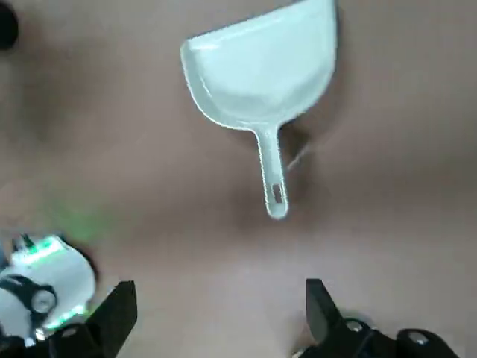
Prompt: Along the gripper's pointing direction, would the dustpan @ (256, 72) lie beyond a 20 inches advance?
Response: nope

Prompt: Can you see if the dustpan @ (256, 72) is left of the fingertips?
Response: nope

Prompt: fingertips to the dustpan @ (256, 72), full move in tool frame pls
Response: right 1.3 inches, up 7.4 inches and forward 12.8 inches

